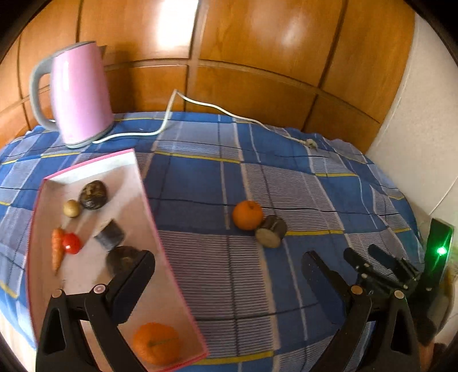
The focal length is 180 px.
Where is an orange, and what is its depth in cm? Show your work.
Pixel: (247, 215)
Edges: (232, 215), (263, 215)
Apparent span = 263 - 232 = 31 px
True span ≈ 3.9 cm
Depth = focal length · true span / apparent span = 180 · 3.9 / 31 = 22.6 cm
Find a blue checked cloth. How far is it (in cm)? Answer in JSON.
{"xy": [260, 317], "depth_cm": 15.3}
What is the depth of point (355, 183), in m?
0.35
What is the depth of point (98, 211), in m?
0.20
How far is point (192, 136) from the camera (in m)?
0.36
